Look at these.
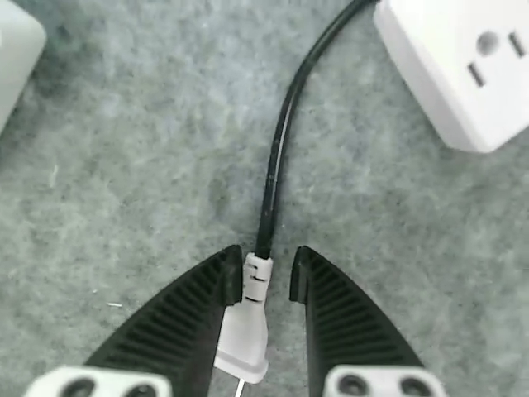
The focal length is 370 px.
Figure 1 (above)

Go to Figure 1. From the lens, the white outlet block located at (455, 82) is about 9.8 cm away.
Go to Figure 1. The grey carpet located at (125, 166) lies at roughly 11.4 cm from the camera.
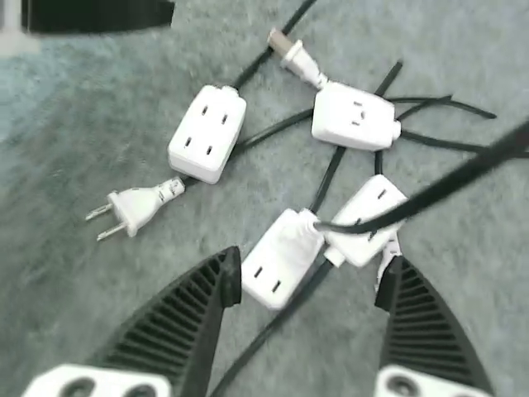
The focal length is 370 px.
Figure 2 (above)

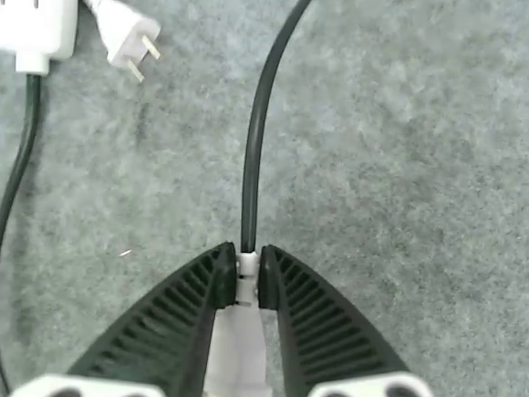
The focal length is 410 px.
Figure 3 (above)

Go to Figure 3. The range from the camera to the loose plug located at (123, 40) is 16.6 cm.
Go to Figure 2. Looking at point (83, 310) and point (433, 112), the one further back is point (433, 112).
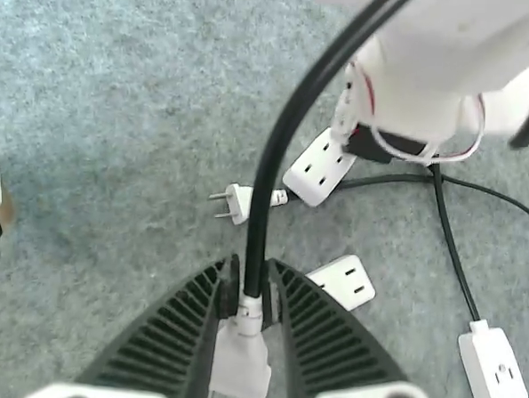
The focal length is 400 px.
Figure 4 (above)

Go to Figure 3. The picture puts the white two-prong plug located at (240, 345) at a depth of 13.2 cm.
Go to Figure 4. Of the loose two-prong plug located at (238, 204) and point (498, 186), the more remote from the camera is point (498, 186).
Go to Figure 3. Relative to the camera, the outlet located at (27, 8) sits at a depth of 15.8 cm.
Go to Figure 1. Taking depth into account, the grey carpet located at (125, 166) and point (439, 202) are 10.5 cm apart.
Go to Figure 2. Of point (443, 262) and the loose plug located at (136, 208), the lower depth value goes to the loose plug located at (136, 208).
